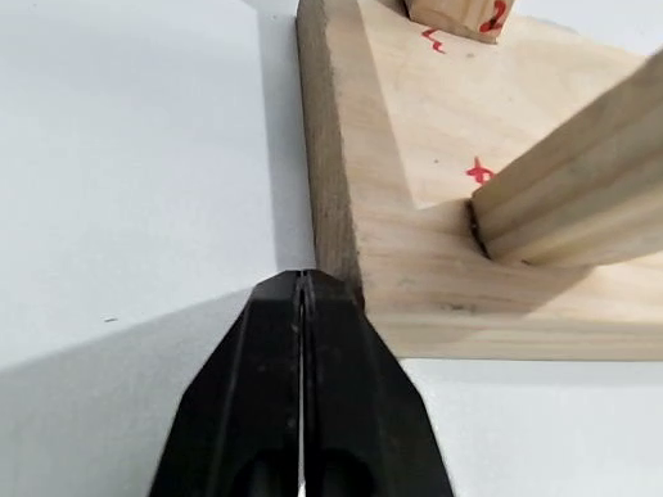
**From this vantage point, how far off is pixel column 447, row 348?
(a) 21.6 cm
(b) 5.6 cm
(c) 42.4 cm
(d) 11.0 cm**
(d) 11.0 cm

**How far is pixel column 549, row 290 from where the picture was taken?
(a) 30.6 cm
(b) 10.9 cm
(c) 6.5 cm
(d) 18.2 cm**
(b) 10.9 cm

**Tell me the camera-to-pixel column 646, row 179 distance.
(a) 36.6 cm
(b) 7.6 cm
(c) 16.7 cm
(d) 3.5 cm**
(b) 7.6 cm

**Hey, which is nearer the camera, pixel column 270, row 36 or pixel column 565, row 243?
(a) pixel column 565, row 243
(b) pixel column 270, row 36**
(a) pixel column 565, row 243

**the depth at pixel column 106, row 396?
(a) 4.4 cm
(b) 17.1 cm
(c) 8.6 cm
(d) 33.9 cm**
(c) 8.6 cm

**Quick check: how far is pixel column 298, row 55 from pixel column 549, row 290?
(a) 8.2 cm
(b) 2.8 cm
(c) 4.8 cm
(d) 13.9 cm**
(d) 13.9 cm

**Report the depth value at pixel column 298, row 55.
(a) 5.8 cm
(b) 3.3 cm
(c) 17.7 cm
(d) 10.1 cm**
(c) 17.7 cm

